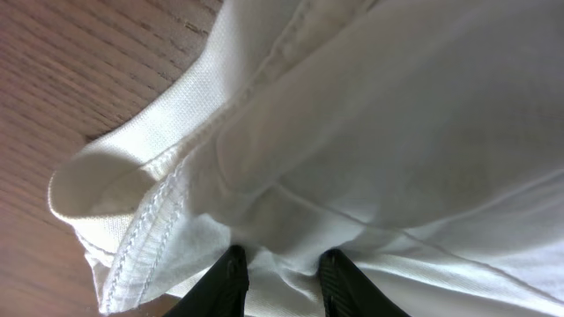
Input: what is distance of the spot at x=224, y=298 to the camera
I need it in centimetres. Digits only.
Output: 6.7
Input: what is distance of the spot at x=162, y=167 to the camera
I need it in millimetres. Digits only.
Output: 81
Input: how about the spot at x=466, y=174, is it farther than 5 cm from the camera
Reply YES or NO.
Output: YES
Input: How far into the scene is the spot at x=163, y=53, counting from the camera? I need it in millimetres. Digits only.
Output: 63
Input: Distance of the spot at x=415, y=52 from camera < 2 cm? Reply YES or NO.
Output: NO
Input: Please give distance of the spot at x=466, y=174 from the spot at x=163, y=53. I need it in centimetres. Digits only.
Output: 7.4
